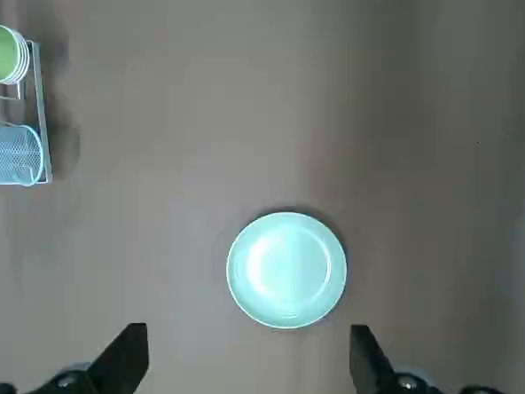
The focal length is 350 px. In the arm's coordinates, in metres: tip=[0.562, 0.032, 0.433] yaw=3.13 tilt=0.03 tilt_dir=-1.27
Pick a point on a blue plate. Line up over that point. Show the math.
Blue plate: pixel (286, 262)
Where the gripper would land: (271, 224)
Offset right in the image ≈ 0.026 m
Offset up in the image ≈ -0.067 m
Image right, in the arm's axes = (cos(yaw), sin(yaw)) = (cos(3.13), sin(3.13)) = (-1.000, 0.012)
Image up, in the arm's axes = (-sin(yaw), cos(yaw)) = (-0.012, -1.000)
Move = offset right × image right + offset up × image up = 0.026 × (-1.000, 0.012) + (-0.067) × (-0.012, -1.000) = (-0.025, 0.067) m
New position = tip + move = (0.562, 0.032) + (-0.025, 0.067) = (0.537, 0.099) m
Distance to move = √((-0.025)² + 0.067²) = 0.072 m
Lined up to begin with (within 0.02 m)? 0.072 ≥ 0.02, so no
